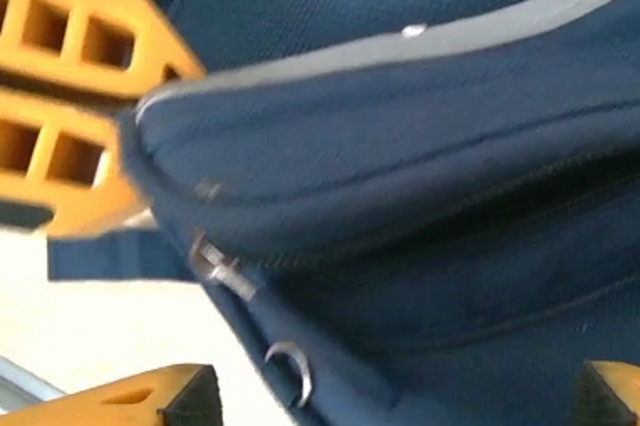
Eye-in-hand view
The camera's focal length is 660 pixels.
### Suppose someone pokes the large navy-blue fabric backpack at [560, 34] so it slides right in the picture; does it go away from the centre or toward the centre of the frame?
Away from the centre

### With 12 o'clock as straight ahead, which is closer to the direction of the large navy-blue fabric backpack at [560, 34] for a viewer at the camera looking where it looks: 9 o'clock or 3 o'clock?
3 o'clock

